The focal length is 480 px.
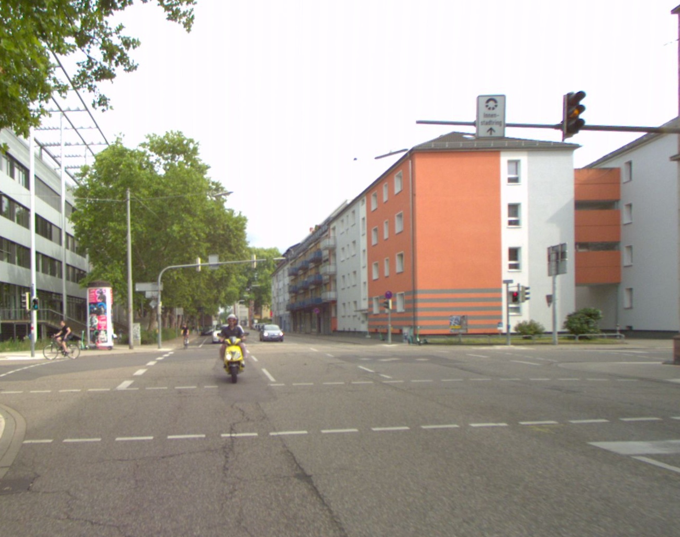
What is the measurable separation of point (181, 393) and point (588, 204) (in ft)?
119

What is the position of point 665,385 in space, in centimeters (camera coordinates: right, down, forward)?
(719, 284, 1316)

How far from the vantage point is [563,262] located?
2934cm

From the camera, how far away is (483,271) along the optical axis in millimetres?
33662

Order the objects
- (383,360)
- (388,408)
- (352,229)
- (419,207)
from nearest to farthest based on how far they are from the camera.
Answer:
1. (388,408)
2. (383,360)
3. (419,207)
4. (352,229)

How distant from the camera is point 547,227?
35.0 metres

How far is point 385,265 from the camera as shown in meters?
38.2

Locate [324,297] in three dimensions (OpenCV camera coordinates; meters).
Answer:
(-2.13, 3.16, 52.60)

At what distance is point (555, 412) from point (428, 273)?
24278mm

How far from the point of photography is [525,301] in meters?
28.3

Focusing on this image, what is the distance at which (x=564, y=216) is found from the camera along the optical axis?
35.4 m

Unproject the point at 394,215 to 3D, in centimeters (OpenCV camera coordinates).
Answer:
(328, -357, 3667)

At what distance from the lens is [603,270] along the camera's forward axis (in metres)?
37.5

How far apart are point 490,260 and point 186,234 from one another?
71.8 feet

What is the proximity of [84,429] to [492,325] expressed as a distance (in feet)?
97.9

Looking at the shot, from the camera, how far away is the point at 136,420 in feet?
24.5

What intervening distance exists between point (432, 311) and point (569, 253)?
30.8 feet

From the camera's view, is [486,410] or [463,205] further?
[463,205]

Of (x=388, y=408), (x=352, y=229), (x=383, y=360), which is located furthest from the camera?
(x=352, y=229)

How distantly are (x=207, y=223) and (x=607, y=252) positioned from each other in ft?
88.7

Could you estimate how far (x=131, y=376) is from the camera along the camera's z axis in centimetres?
1304

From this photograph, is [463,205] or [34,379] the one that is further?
[463,205]

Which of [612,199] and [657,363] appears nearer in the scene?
[657,363]
